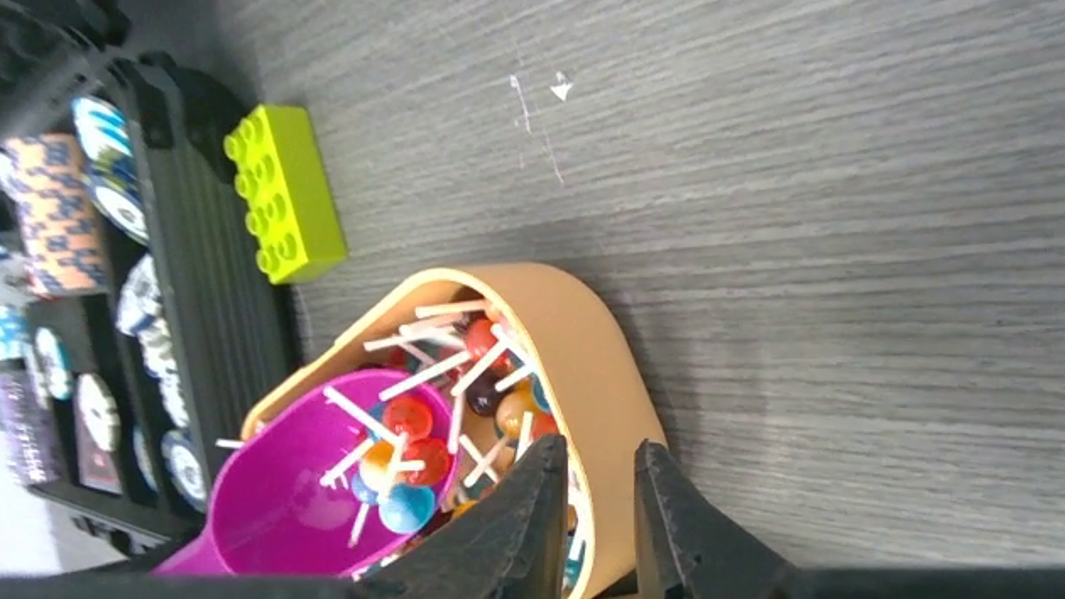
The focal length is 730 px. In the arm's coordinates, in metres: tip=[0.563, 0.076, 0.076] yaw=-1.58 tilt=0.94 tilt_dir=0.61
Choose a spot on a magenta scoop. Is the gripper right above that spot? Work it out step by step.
Magenta scoop: at (281, 516)
Where the gripper would land: (737, 404)
Offset right in the image: about -0.158 m
Offset up in the image: about -0.054 m
Image right, in the arm's axes = (cos(yaw), sin(yaw)) = (cos(-1.58), sin(-1.58)) = (-0.009, -1.000)
Image up, in the arm's axes = (-sin(yaw), cos(yaw)) = (1.000, -0.009)
Move = offset right * image right + offset up * image up = -0.158 * (-0.009, -1.000) + (-0.054) * (1.000, -0.009) = (-0.053, 0.158) m
New position = tip + move = (0.563, 0.076) + (-0.053, 0.158) = (0.510, 0.234) m
Length of the move = sqrt((-0.053)^2 + 0.158^2) = 0.167 m
Lined up (within 0.02 m)? 0.167 >= 0.02, so no
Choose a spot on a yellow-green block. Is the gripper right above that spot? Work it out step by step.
Yellow-green block: at (281, 185)
Where the gripper would land: (737, 404)
Offset right in the image: about -0.189 m
Offset up in the image: about 0.066 m
Image right, in the arm's axes = (cos(yaw), sin(yaw)) = (cos(-1.58), sin(-1.58)) = (-0.009, -1.000)
Image up, in the arm's axes = (-sin(yaw), cos(yaw)) = (1.000, -0.009)
Move = offset right * image right + offset up * image up = -0.189 * (-0.009, -1.000) + 0.066 * (1.000, -0.009) = (0.068, 0.188) m
New position = tip + move = (0.563, 0.076) + (0.068, 0.188) = (0.631, 0.264) m
Length of the move = sqrt(0.068^2 + 0.188^2) = 0.200 m
Lined up (within 0.02 m)? 0.200 >= 0.02, so no
